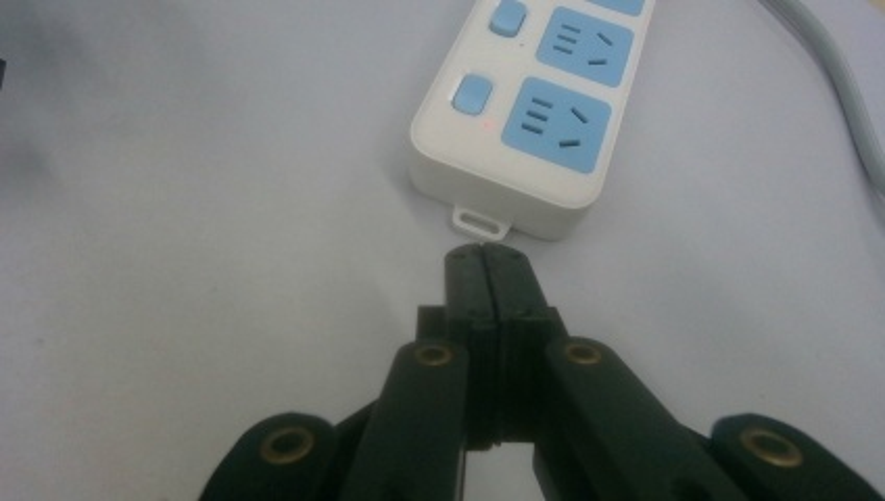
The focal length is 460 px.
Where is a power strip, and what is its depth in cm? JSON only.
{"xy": [520, 113], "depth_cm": 16.6}
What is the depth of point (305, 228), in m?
0.17
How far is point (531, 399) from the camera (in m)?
0.08
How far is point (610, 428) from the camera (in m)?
0.06
